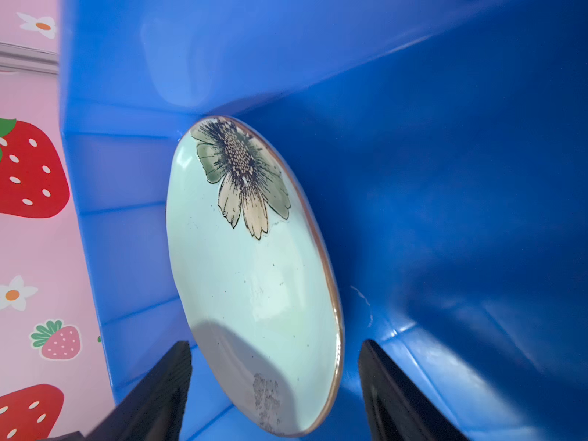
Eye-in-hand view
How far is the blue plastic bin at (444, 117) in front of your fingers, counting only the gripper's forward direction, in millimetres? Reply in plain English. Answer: 25 mm forward.
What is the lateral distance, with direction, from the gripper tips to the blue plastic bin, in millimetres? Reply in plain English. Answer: That's 58 mm right.
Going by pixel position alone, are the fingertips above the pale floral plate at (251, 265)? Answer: No.
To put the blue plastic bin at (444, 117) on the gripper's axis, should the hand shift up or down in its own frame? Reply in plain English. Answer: It's up in the gripper's frame.
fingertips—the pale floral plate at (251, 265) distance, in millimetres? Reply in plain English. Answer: Something like 71 mm.
